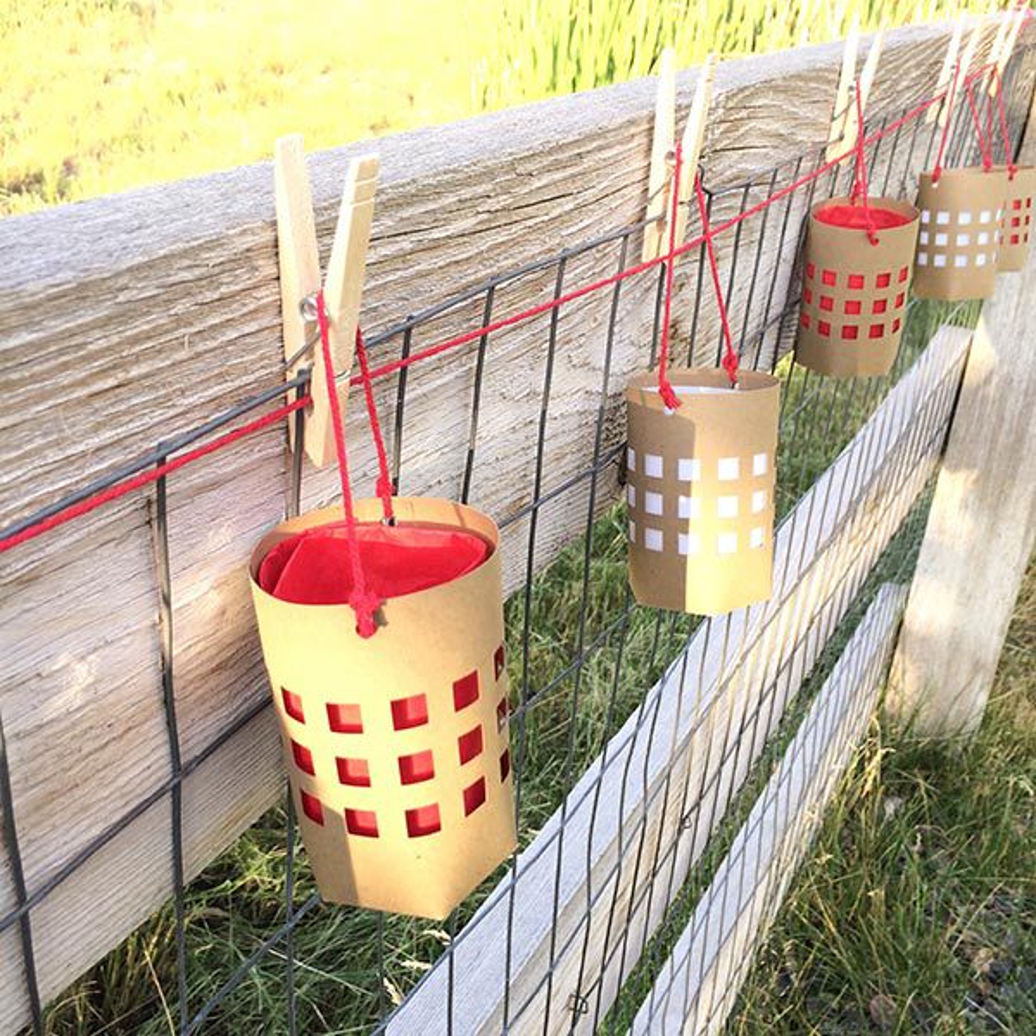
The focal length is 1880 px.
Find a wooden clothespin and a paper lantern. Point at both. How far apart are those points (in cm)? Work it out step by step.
Wooden clothespin: at (311, 277), depth: about 45.7 cm
Paper lantern: at (392, 701), depth: about 46.3 cm
Difference in the image plane: about 10.5 cm
Depth difference = 46.3 - 45.7 = 0.6 cm
Total distance = sqrt(difference in the image plane^2 + depth difference^2) = sqrt(10.5^2 + 0.6^2) = 10.5 cm
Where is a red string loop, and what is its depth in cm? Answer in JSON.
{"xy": [347, 506], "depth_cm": 45.0}
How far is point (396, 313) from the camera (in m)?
0.516
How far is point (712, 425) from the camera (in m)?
0.627
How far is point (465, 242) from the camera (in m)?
0.537
